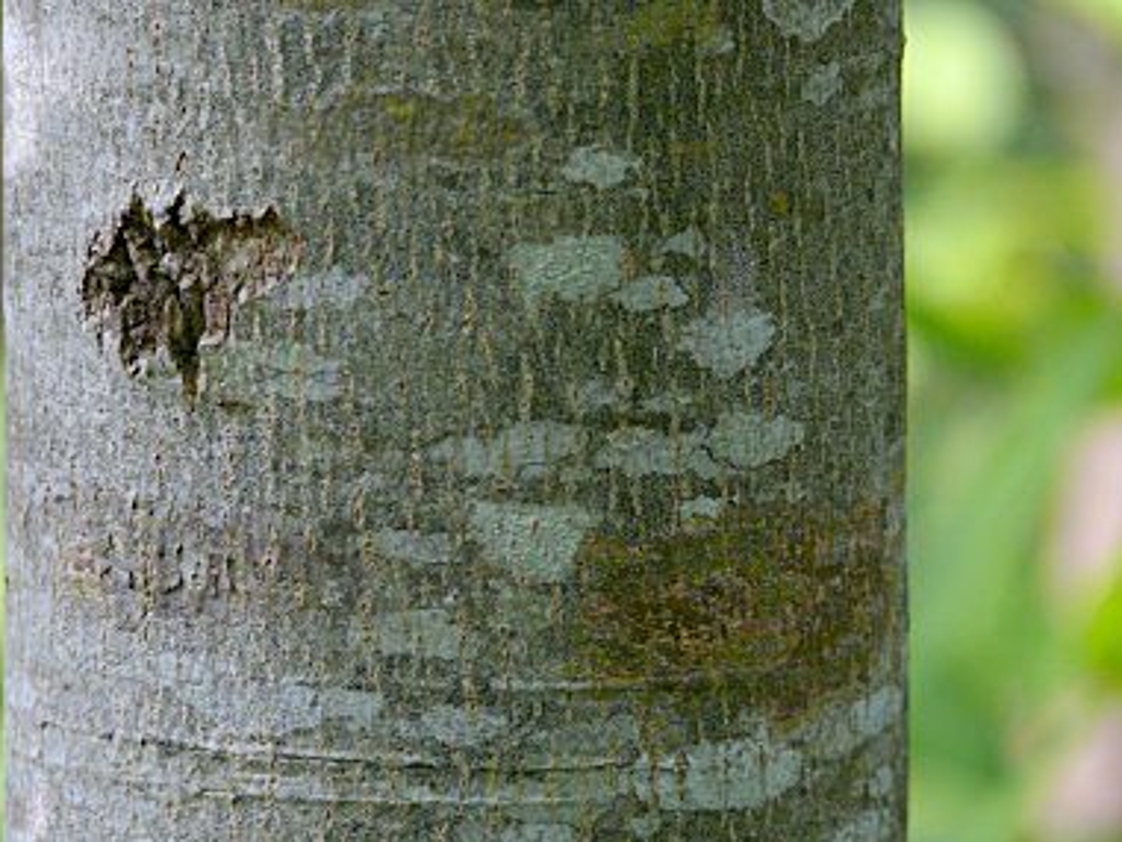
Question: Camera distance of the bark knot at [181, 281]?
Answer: 0.726 m

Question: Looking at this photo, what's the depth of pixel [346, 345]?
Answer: 0.710 m

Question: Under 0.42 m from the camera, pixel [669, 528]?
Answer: No

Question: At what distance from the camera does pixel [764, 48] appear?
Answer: 0.726 m

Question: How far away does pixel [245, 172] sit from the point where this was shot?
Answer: 0.713 m

